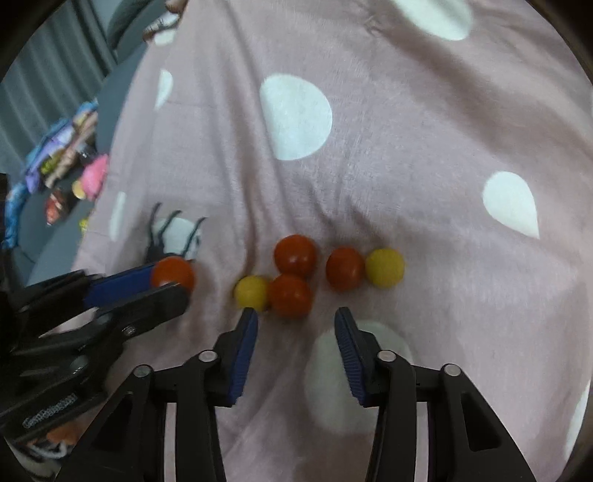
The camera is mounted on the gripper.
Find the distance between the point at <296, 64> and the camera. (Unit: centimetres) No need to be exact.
It's roughly 13cm from the lens.
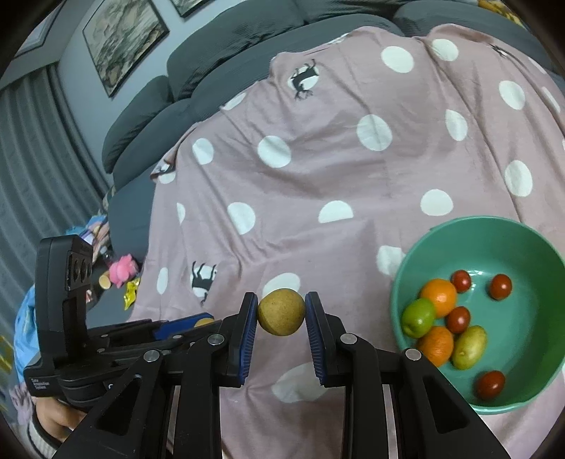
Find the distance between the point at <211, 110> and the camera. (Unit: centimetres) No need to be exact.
It's roughly 55cm from the lens.
